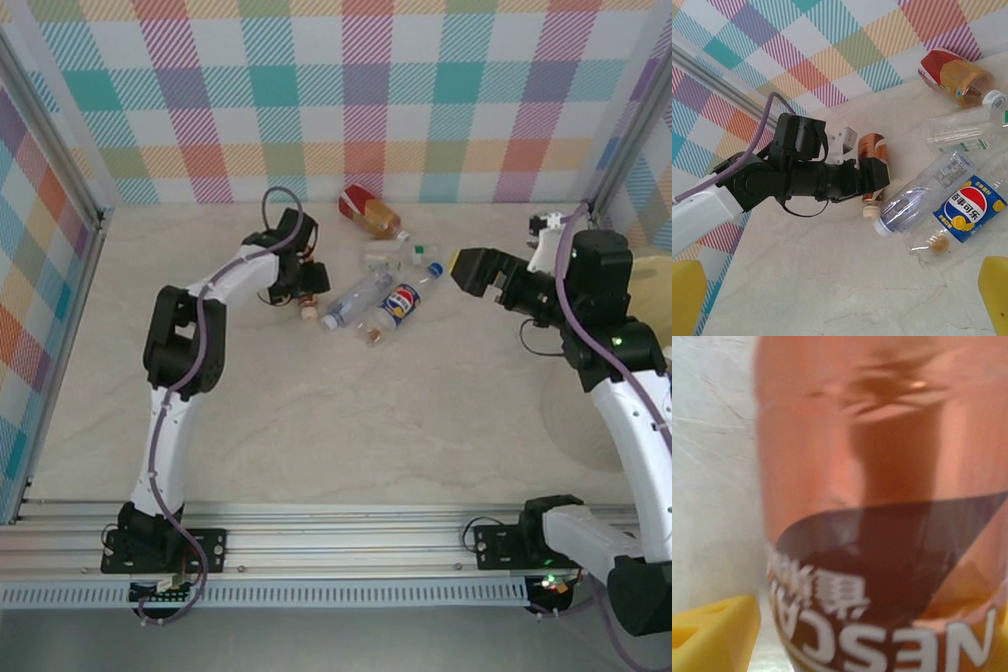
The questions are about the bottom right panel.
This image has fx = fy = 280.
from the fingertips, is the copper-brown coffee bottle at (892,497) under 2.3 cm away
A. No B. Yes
A
